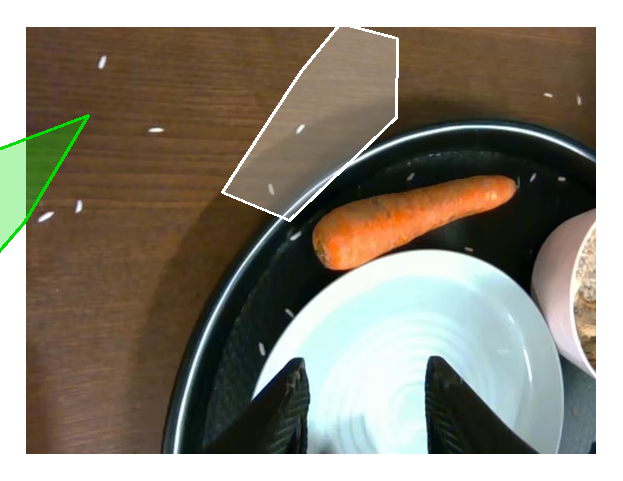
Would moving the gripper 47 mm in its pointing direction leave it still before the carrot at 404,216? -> Yep.
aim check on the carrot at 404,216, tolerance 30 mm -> Yep.
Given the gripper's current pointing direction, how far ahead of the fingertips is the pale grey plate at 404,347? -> 102 mm.
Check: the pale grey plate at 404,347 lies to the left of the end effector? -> Nope.
